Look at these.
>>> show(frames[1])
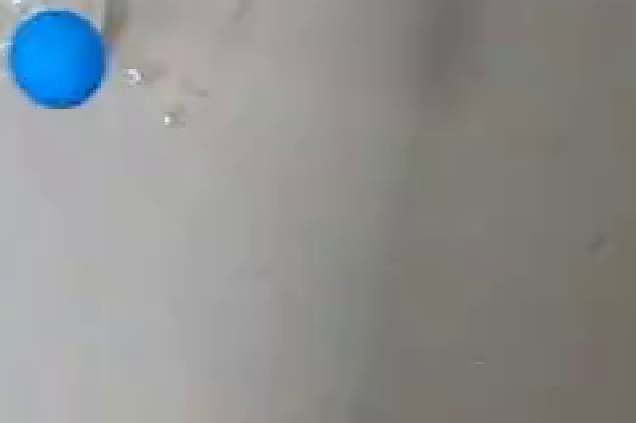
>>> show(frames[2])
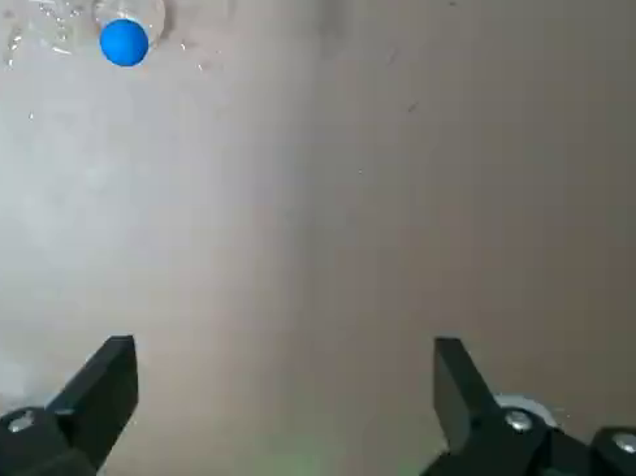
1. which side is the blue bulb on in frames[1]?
Left
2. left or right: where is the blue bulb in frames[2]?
Left
